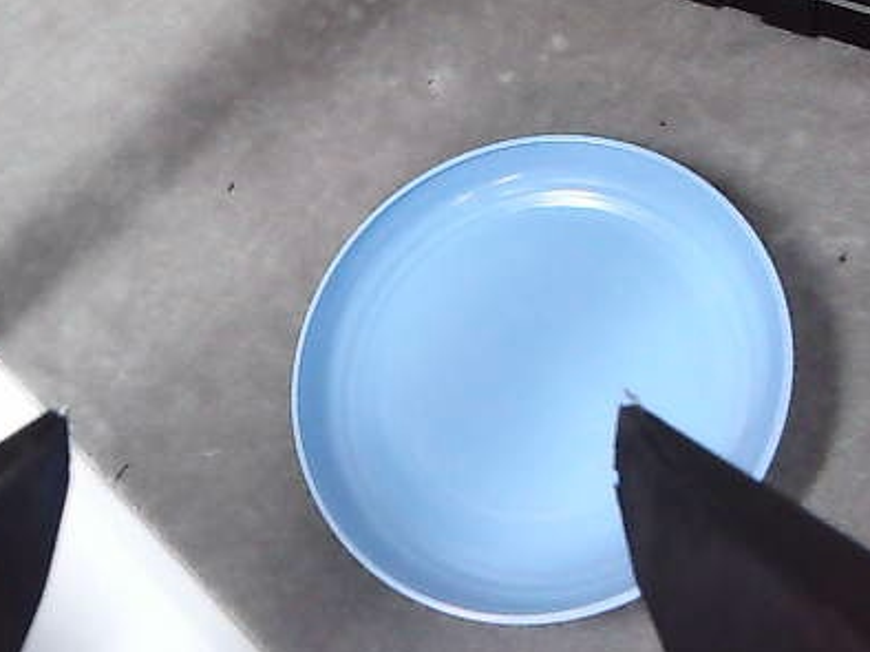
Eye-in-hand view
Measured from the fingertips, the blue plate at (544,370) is 29.1 cm away.
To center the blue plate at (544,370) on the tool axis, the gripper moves 8.2 cm to the right and 13.6 cm down.
